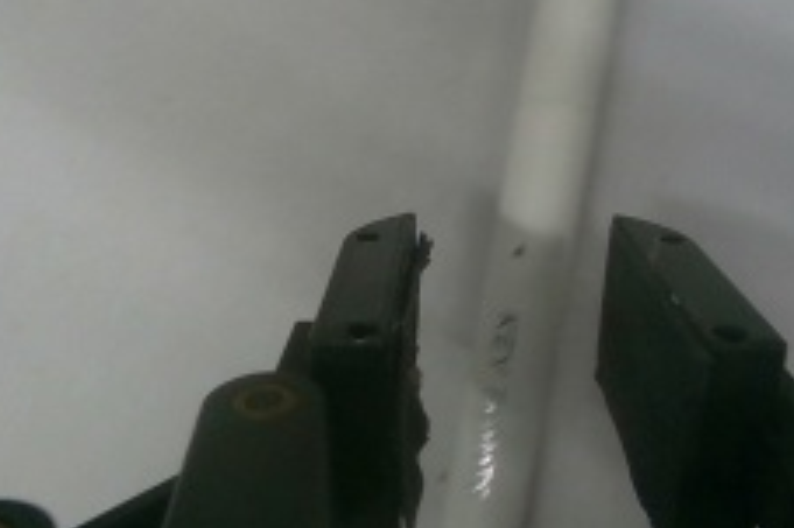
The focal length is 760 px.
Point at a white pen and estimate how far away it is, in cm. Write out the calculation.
Pixel: (547, 169)
Edge pixels: (485, 291), (561, 305)
Apparent size = √((561 - 485)² + (305 - 291)²) = 77 px
Real size ≈ 1.2 cm
Distance from the camera = focal length · real size / apparent size = 760 · 1.2 / 77 = 11.8 cm
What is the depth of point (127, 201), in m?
0.133
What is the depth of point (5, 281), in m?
0.134
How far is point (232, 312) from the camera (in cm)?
13.2
